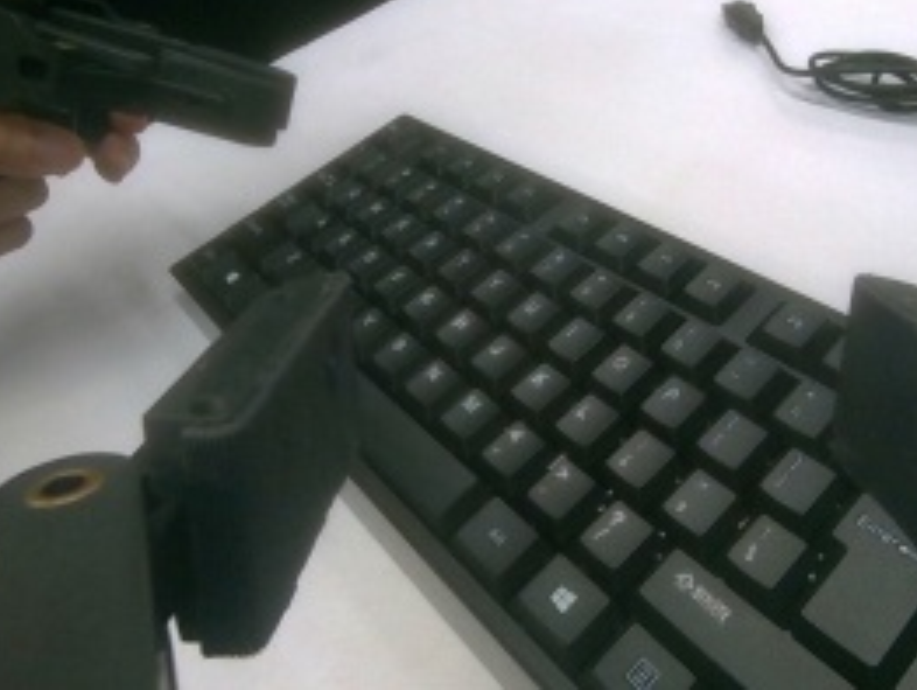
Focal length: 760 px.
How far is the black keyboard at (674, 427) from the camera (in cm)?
20.9
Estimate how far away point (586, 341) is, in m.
0.23
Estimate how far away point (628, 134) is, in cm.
34.3
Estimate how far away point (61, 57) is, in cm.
22.8
